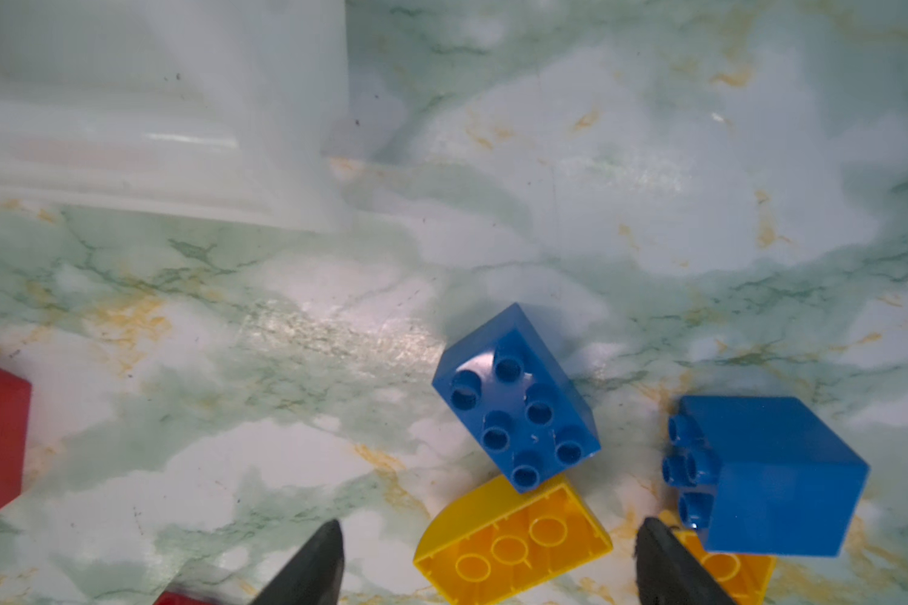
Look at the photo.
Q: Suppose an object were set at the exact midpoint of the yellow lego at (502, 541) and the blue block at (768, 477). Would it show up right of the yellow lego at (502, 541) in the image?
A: yes
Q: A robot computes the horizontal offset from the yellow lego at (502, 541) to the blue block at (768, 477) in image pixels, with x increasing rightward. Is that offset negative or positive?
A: positive
